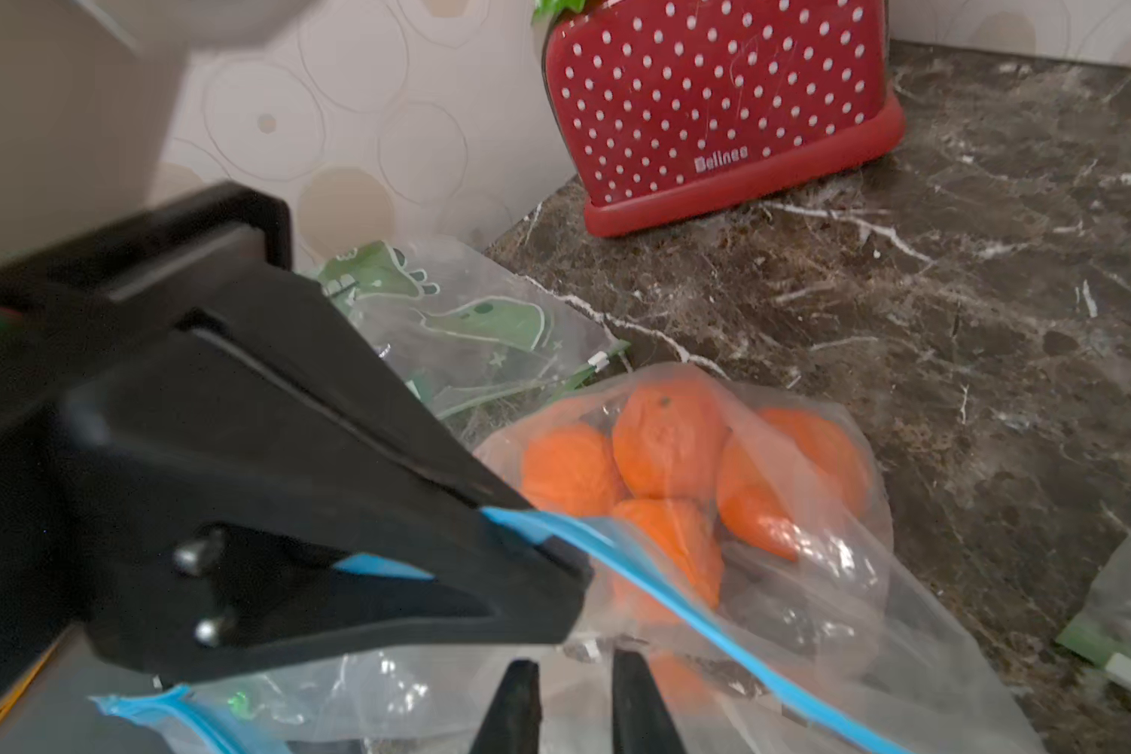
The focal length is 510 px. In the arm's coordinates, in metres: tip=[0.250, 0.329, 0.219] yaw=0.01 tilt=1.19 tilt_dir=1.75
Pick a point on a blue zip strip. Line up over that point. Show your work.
Blue zip strip: at (564, 529)
Going straight down, the gripper lands at: (578, 681)
Offset right in the picture ≈ 0.005 m, ignoring height (the point only appears left of the landing spot because of the viewpoint)
Offset up in the picture ≈ 0.019 m
Picture right, in the arm's axes = (cos(yaw), sin(yaw)) = (cos(0.01), sin(0.01)) = (1.000, 0.010)
Picture up, in the arm's axes = (-sin(yaw), cos(yaw)) = (-0.010, 1.000)
Move = offset right × picture right + offset up × picture up = 0.005 × (1.000, 0.010) + 0.019 × (-0.010, 1.000) = (0.005, 0.019) m
Goal = tip + move = (0.250, 0.329) + (0.005, 0.019) = (0.255, 0.348) m
Distance to move = √(0.005² + 0.019²) = 0.01965 m
Lined up to begin with (within 0.02 m)? 0.01965 < 0.02, so yes
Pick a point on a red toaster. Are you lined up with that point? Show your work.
Red toaster: at (720, 90)
Going straight down, the gripper lands at: (578, 681)
Offset right in the picture ≈ 0.077 m
Offset up in the picture ≈ 0.389 m
Picture right, in the arm's axes = (cos(yaw), sin(yaw)) = (cos(0.01), sin(0.01)) = (1.000, 0.010)
Picture up, in the arm's axes = (-sin(yaw), cos(yaw)) = (-0.010, 1.000)
Move = offset right × picture right + offset up × picture up = 0.077 × (1.000, 0.010) + 0.389 × (-0.010, 1.000) = (0.073, 0.390) m
Goal = tip + move = (0.250, 0.329) + (0.073, 0.390) = (0.323, 0.719) m
Distance to move = √(0.073² + 0.390²) = 0.397 m
Lined up (within 0.02 m)? 0.397 ≥ 0.02, so no
